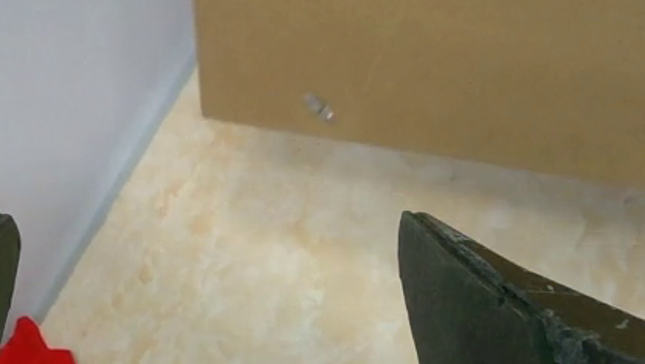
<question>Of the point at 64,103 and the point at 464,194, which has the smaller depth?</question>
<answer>point at 464,194</answer>
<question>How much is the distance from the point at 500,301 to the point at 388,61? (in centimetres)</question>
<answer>26.1</answer>
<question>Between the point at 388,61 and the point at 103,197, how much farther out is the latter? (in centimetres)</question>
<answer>31.1</answer>
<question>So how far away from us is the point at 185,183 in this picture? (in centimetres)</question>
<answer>62.0</answer>
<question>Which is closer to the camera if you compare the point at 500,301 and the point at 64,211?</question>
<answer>point at 500,301</answer>
